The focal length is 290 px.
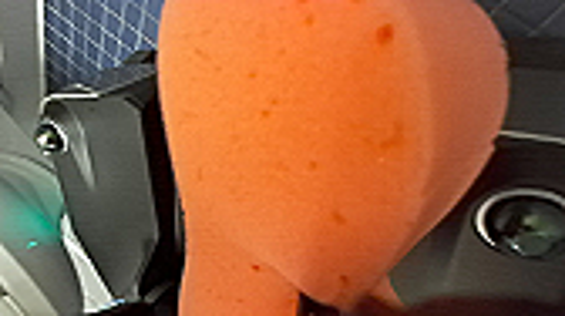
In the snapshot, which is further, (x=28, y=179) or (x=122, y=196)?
(x=28, y=179)

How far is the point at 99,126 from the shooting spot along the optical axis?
391mm

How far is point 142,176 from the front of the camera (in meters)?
0.381

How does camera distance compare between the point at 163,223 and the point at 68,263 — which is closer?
the point at 163,223

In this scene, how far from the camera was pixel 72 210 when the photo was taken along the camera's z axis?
1.650ft

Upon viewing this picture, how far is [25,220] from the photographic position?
54.8 centimetres

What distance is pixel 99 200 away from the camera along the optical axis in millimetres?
455

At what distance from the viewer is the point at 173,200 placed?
0.412 meters

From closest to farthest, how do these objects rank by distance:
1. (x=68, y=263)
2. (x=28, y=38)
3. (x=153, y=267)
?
(x=153, y=267), (x=68, y=263), (x=28, y=38)

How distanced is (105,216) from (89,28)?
52.4 centimetres

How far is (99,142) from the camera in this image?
402mm

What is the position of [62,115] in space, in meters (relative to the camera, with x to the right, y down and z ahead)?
(-0.301, -0.063, 0.414)

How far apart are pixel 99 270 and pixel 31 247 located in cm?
12.5

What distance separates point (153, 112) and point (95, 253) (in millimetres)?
315

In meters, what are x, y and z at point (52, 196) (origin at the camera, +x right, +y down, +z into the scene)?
(-0.504, 0.082, 0.661)

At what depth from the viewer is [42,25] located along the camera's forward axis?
804 millimetres

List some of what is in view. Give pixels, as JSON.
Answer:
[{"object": "orange-red sponge", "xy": [327, 142]}]

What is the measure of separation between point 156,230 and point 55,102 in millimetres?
236
